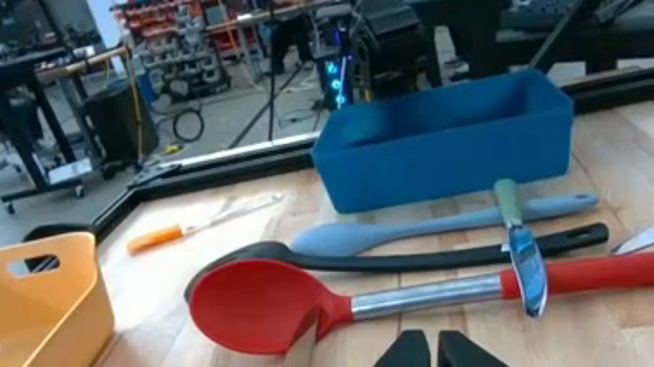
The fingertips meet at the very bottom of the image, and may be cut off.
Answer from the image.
How far do I need to slide sideways to line up with the red spoon (cm)?
Left: 10 centimetres
fingertips to the red spoon, forward component along the gripper's axis only (cm)?
26 centimetres
